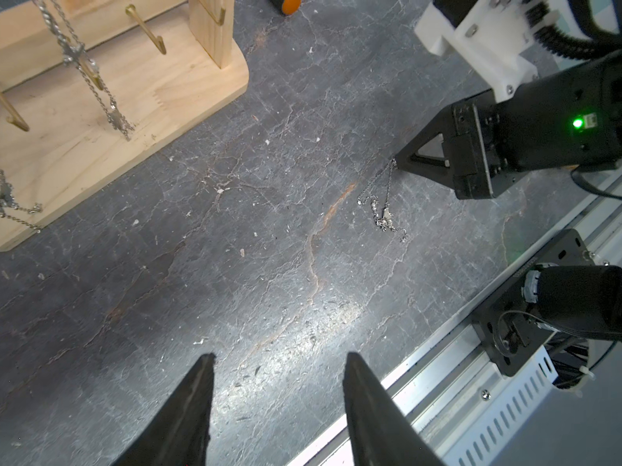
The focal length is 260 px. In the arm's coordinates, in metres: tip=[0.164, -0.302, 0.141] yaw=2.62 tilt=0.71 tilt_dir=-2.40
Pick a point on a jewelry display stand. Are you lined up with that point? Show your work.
Jewelry display stand: at (58, 160)
Going straight down, the gripper lands at: (239, 322)
Error right in the image: about -0.139 m
Error up in the image: about 0.113 m
Image right, in the arm's axes = (cos(yaw), sin(yaw)) = (cos(2.62), sin(2.62)) = (-0.867, 0.498)
Image up, in the arm's axes = (-sin(yaw), cos(yaw)) = (-0.498, -0.867)
Move = error right * image right + error up * image up = -0.139 * (-0.867, 0.498) + 0.113 * (-0.498, -0.867) = (0.064, -0.167) m
New position = tip + move = (0.164, -0.302) + (0.064, -0.167) = (0.228, -0.469) m
Distance to move = sqrt(0.064^2 + (-0.167)^2) = 0.179 m
Lined up (within 0.02 m)? 0.179 >= 0.02, so no
